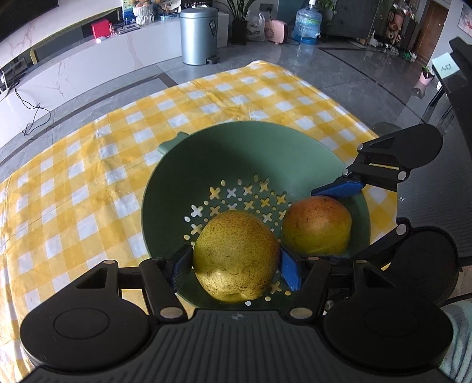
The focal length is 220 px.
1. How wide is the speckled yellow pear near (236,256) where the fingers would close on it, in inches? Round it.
It's about 2 in across.
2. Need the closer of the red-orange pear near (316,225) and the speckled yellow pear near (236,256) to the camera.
The speckled yellow pear is closer.
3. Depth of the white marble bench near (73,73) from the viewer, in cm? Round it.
Depth: 96 cm.
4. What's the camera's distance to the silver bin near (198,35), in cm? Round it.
About 111 cm from the camera.
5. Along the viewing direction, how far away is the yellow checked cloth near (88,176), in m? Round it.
It's 0.27 m away.
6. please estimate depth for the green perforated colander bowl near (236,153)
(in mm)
Maybe 251 mm.
